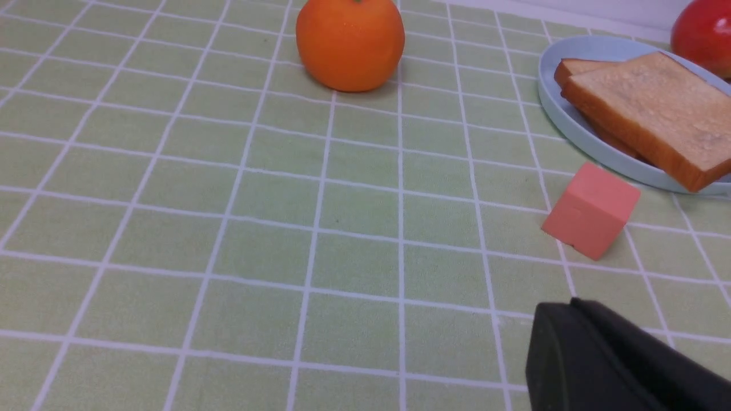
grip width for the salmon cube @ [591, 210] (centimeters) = 3.6
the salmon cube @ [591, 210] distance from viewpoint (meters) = 0.283
